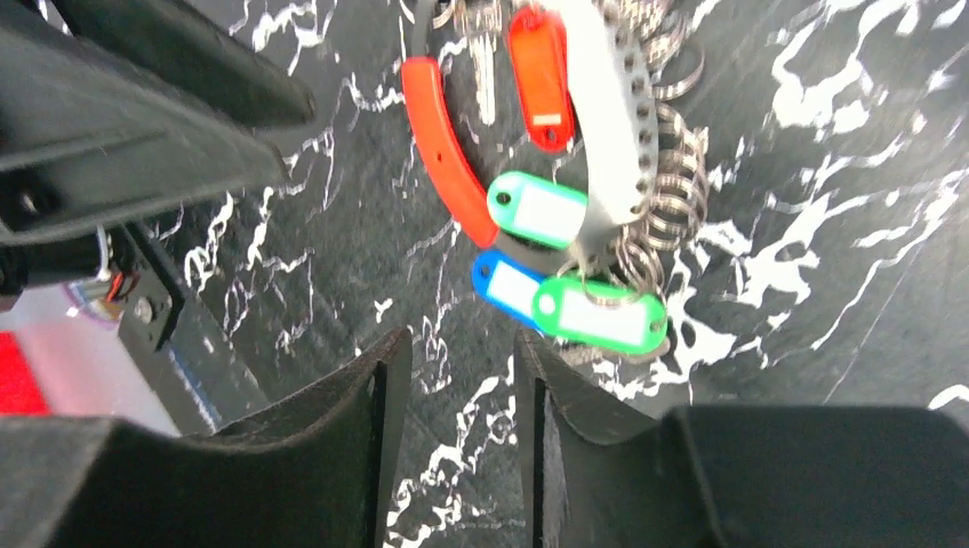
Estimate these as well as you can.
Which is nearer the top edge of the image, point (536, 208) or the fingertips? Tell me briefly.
Point (536, 208) is closer to the top edge than the fingertips.
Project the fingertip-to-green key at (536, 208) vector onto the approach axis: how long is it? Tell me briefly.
That'd be 56 millimeters.
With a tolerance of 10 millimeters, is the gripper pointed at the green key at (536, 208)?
Nope
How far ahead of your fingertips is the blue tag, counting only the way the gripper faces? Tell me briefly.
49 millimeters ahead.
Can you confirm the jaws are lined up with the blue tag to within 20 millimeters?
Nope
